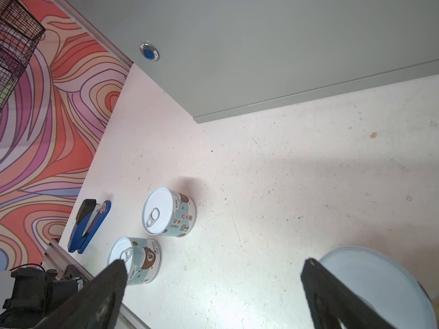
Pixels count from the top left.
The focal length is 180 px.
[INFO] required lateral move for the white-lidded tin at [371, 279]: right
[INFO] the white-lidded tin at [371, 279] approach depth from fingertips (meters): 0.029
